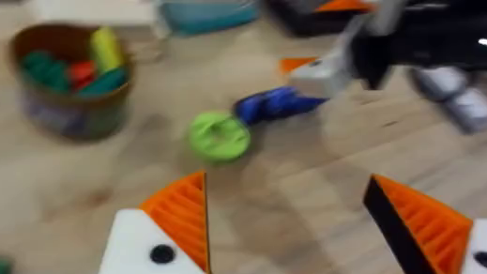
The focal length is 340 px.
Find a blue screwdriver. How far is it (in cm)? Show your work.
Pixel: (271, 104)
Endpoints: (276, 88), (283, 118)
Size in the image = sqrt((283 - 276)**2 + (118 - 88)**2) = 31 px
Actual size ~ 5.5 cm
Depth = focal length * actual size / size in the image = 340 * 5.5 / 31 = 60.3 cm
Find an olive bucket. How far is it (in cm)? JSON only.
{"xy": [71, 79], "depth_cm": 42.7}
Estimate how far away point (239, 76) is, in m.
0.654
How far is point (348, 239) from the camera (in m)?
0.502
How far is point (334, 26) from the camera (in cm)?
80.7
